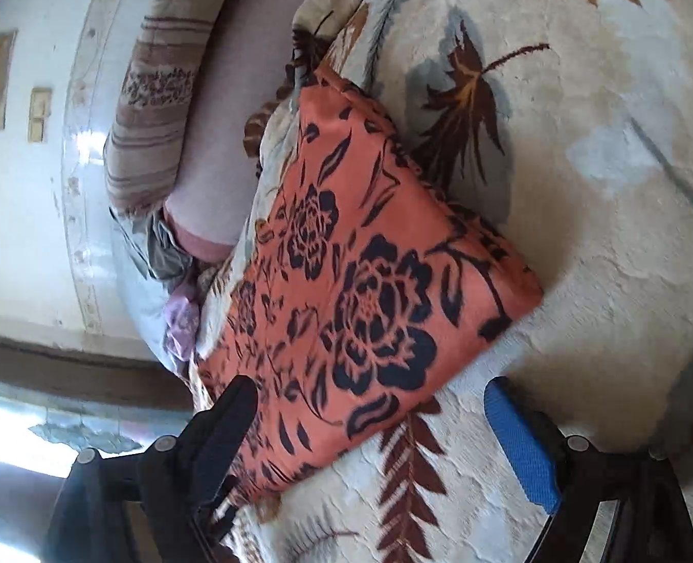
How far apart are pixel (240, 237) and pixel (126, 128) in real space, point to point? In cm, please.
Roughly 30.1 centimetres in a straight line.
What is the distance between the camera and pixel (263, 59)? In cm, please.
Estimated at 38.5 centimetres.
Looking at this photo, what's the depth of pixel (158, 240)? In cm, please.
About 66.3 centimetres.
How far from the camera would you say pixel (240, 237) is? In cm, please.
Around 57.1 centimetres.
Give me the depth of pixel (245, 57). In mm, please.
Estimated at 384 millimetres.
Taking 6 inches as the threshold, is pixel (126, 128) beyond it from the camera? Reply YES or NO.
YES.
